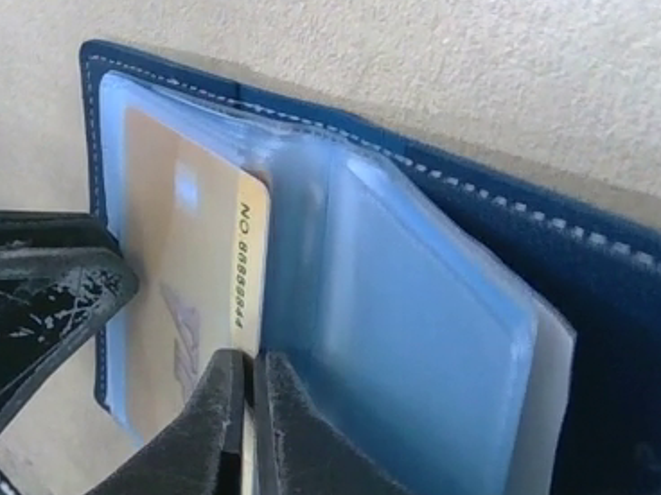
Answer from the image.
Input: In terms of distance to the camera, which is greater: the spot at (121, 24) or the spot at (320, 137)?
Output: spot at (121, 24)
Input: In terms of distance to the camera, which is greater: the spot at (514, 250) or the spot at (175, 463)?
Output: spot at (514, 250)
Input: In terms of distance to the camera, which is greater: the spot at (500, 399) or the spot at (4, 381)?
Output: spot at (4, 381)
